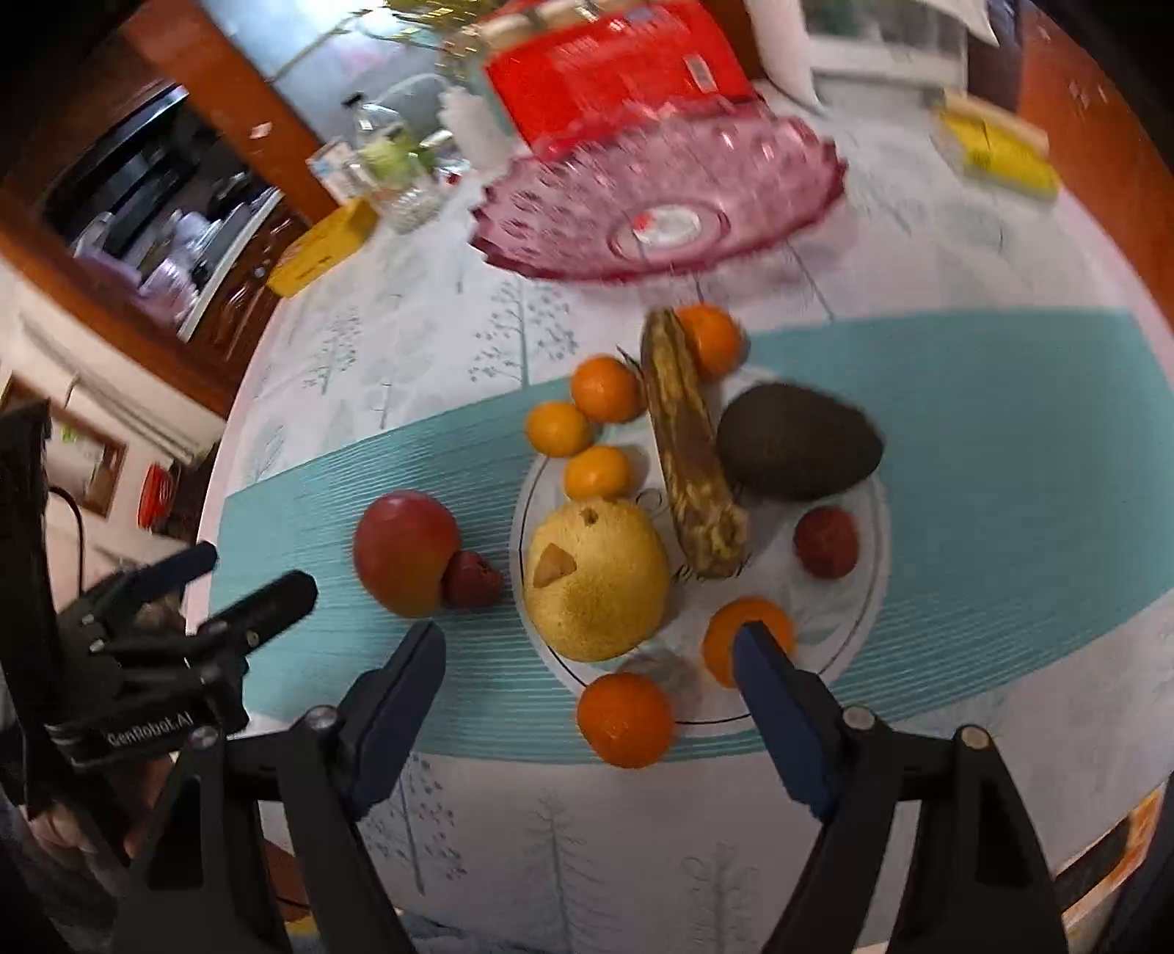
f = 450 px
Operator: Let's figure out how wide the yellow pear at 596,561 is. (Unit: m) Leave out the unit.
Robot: 0.063
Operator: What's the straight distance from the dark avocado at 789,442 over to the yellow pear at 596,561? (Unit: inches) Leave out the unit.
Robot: 3.8
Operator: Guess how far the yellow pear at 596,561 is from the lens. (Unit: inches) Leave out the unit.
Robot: 6.9
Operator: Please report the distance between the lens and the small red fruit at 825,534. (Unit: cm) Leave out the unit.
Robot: 17.5
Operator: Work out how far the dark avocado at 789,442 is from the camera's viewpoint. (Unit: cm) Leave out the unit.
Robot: 17.6
